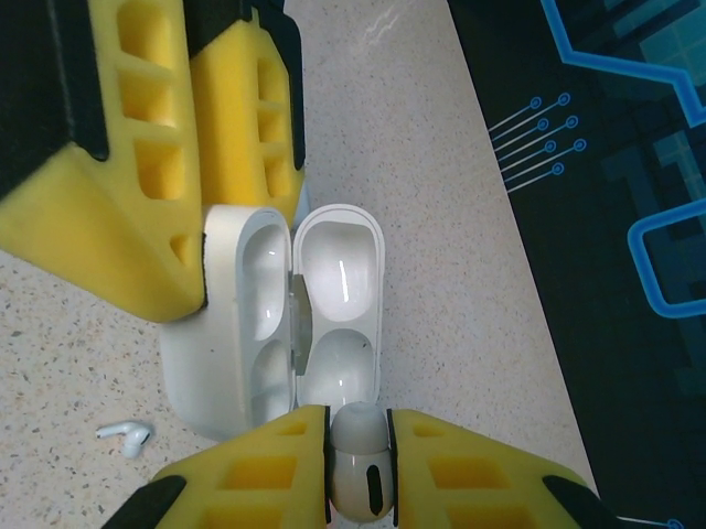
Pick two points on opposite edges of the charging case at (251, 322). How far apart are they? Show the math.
Actual size ~ 4.9 cm
Opposite edges: (171, 322), (381, 322)
Size in pixels = 381 - 171 = 210 px
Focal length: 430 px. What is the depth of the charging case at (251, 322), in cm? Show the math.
Distance from the camera = focal length * actual size / size in pixels = 430 * 4.9 / 210 = 10.0 cm
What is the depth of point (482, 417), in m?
0.514
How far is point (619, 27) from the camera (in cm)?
57.0
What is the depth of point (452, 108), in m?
0.671
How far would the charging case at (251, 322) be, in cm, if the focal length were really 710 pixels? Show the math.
Distance from the camera = focal length * actual size / size in pixels = 710 * 4.9 / 210 = 16.6 cm
